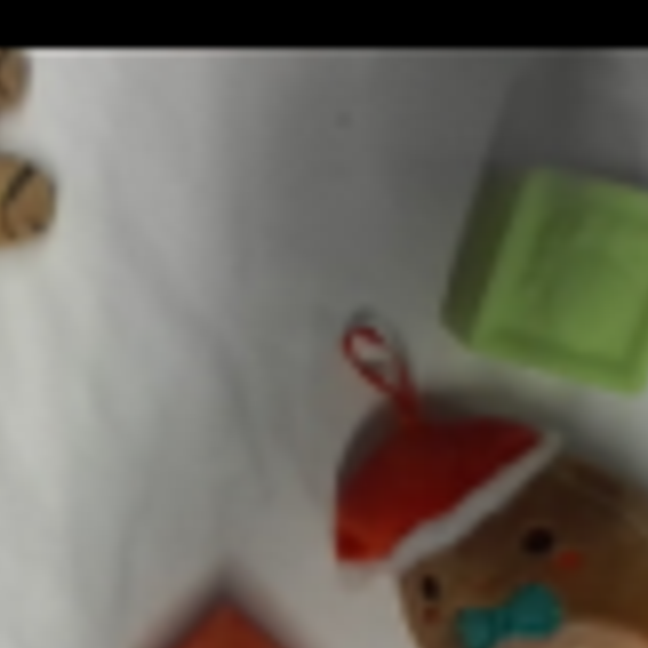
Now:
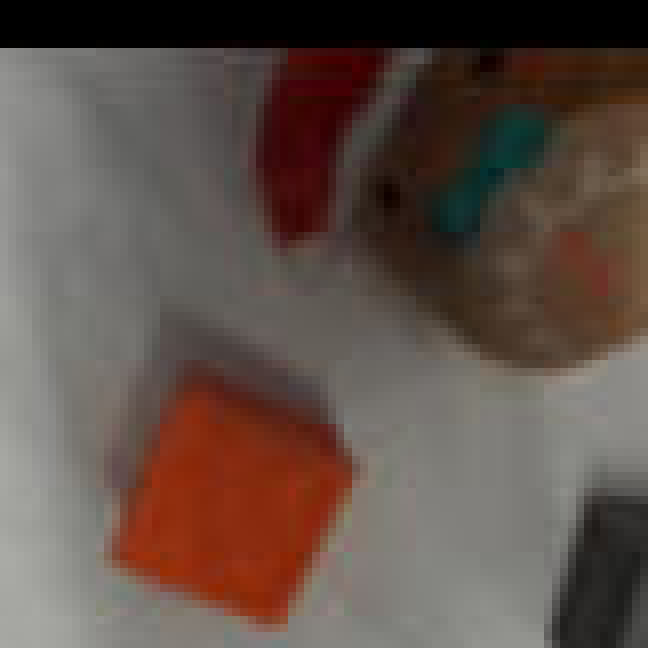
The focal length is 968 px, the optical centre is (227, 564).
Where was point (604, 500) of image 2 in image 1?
out of view
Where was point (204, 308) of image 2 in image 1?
[256, 565]
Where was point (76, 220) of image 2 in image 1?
[182, 464]
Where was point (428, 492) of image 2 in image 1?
out of view
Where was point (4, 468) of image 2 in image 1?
[48, 621]
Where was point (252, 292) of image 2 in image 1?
[299, 567]
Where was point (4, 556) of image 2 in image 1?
out of view
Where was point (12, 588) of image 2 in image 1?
out of view
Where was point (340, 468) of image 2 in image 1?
out of view
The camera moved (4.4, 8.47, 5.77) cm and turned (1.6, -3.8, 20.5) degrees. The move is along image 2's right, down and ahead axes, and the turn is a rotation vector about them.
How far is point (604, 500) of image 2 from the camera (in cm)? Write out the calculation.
In image 1: out of view, so can't triangulate
Estimated depth ≈ 32.9 cm
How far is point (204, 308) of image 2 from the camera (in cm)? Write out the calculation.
In image 1: (256, 565)
Lens distortion: small
Corrected for the turn = (256, 565) rotated by (-1.6, 3.8, -20.5) degrees = (322, 570)
Parallax in y = 570 - 308 = 262 px
Pixels from centre = 570 - 564 = 6 px
Depth = (focal length * move down - pixels from centre * move ahead) / parallax = (968 * 8.47 - 6 * 5.77) / 262 = (8198.96 - 34.62) / 262 = 8164.34 / 262 = 31.2 cm
